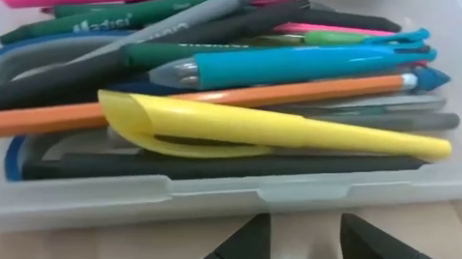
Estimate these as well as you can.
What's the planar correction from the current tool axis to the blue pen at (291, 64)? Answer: Left by 5 mm, up by 52 mm
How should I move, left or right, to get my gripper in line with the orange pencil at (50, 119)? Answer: Left
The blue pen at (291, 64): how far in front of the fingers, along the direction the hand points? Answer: 35 mm
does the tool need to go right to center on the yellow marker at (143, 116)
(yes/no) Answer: No
